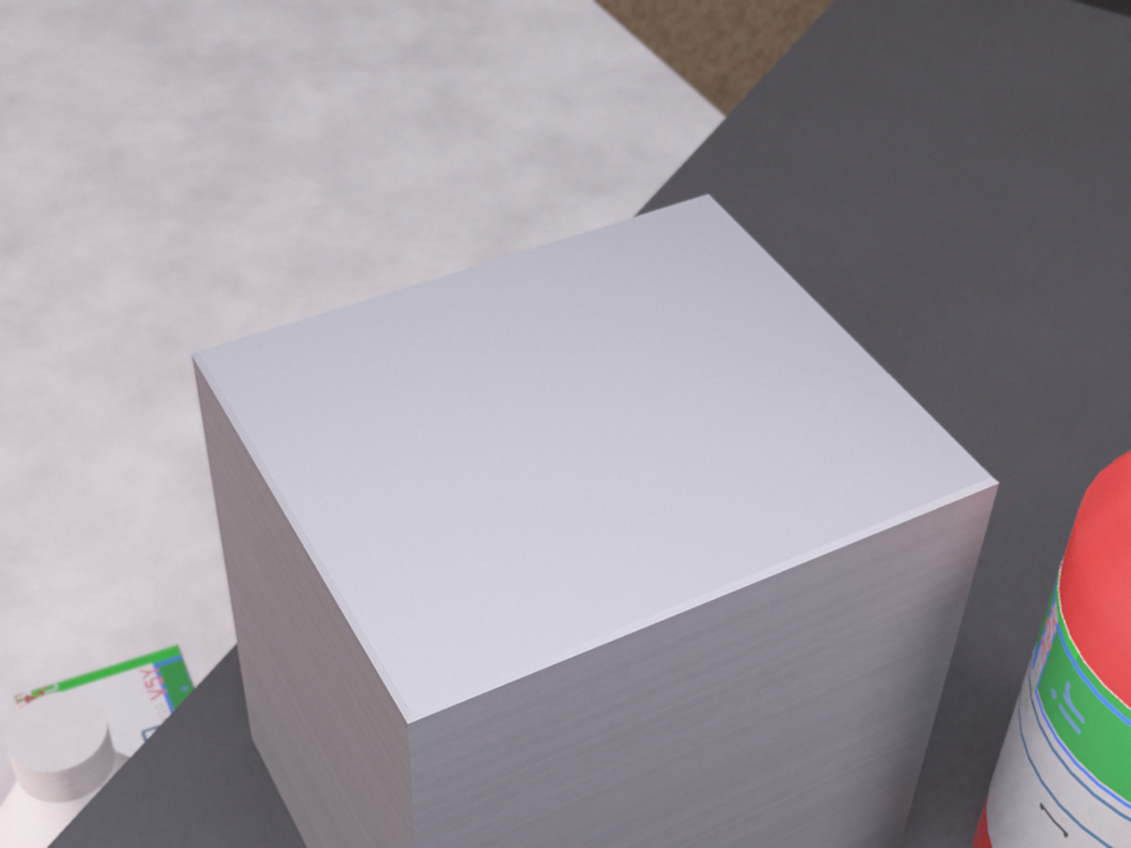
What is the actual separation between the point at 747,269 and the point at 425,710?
0.315 ft

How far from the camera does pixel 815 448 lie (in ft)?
0.796

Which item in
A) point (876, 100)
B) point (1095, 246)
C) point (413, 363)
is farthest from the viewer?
point (876, 100)

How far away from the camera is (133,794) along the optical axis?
309 mm

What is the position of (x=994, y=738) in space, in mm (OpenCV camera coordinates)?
(78, 57, 322)

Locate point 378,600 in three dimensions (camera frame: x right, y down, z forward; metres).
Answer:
(-0.023, 0.022, 0.221)

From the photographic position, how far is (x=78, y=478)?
105.2 cm

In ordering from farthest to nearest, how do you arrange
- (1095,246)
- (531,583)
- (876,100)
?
(876,100)
(1095,246)
(531,583)

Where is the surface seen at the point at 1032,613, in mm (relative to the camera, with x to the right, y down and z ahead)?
(91, 37, 345)

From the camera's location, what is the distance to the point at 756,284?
10.59 inches

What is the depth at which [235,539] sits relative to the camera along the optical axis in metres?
0.270

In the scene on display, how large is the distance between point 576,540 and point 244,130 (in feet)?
3.757

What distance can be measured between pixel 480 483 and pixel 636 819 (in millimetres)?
54

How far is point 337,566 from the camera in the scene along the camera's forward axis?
0.225 m

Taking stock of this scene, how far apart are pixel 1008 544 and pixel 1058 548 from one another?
0.033 ft

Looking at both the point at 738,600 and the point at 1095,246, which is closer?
the point at 738,600

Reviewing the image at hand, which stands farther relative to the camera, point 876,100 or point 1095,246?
point 876,100

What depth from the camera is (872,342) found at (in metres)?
0.403

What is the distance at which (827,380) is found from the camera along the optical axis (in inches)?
9.96

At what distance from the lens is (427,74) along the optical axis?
1386 millimetres

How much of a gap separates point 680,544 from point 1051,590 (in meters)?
0.146

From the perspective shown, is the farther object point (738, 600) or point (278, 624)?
point (278, 624)
